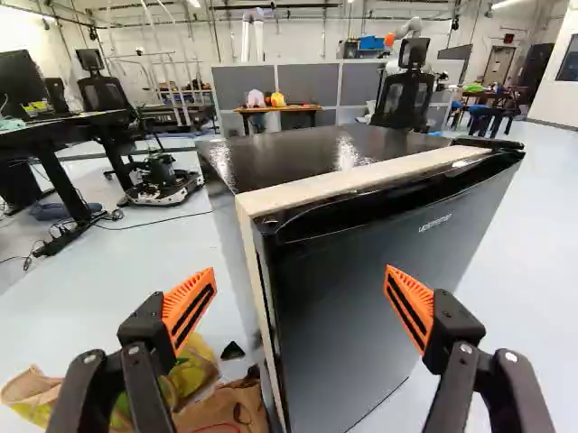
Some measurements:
farther from camera: the surface at [293, 116] or the closed fridge door at [362, 307]? Tell me briefly. Don't guess: give "absent" if it isn't shown.
the surface at [293, 116]
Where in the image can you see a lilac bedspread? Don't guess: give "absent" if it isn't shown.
absent
What's the difference between how far the surface at [242, 89] is and how far the surface at [400, 105] is from the camera? Report lengths in cm. Tell me briefly.
About 101 cm.
